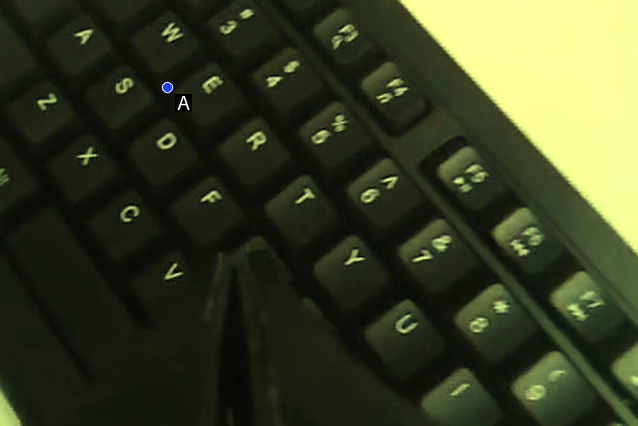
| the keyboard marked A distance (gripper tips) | 83 millimetres |
